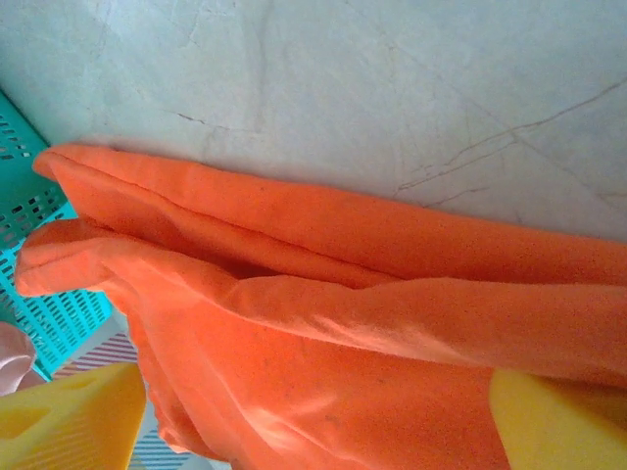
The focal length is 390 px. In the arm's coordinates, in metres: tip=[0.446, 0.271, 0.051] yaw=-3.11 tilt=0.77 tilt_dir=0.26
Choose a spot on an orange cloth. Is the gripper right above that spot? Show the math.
Orange cloth: pixel (318, 327)
Spot straight below the gripper: (345, 352)
Error right in the picture ~ -0.009 m
Error up in the picture ~ 0.004 m
Picture right, in the arm's axes = (cos(yaw), sin(yaw)) = (cos(-3.11), sin(-3.11)) = (-1.000, -0.032)
Picture up, in the arm's axes = (-sin(yaw), cos(yaw)) = (0.032, -1.000)
Move = error right * picture right + error up * picture up = -0.009 * (-1.000, -0.032) + 0.004 * (0.032, -1.000) = (0.009, -0.004) m
New position = tip + move = (0.446, 0.271) + (0.009, -0.004) = (0.455, 0.267) m
Length of the move = sqrt(0.009**2 + (-0.004)**2) = 0.010 m
Lined up (within 0.02 m)? 0.010 < 0.02, so yes
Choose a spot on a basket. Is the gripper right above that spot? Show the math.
Basket: pixel (62, 320)
Spot straight below the gripper: (345, 352)
Error right in the picture ~ -0.361 m
Error up in the picture ~ -0.230 m (as if seen from straight overhead; perspective puts the point's pixel above the landing spot)
Picture right, in the arm's axes = (cos(yaw), sin(yaw)) = (cos(-3.11), sin(-3.11)) = (-1.000, -0.032)
Picture up, in the arm's axes = (-sin(yaw), cos(yaw)) = (0.032, -1.000)
Move = error right * picture right + error up * picture up = -0.361 * (-1.000, -0.032) + (-0.230) * (0.032, -1.000) = (0.354, 0.242) m
New position = tip + move = (0.446, 0.271) + (0.354, 0.242) = (0.800, 0.513) m
Length of the move = sqrt(0.354**2 + 0.242**2) = 0.429 m
Lined up (within 0.02 m)? 0.429 >= 0.02, so no
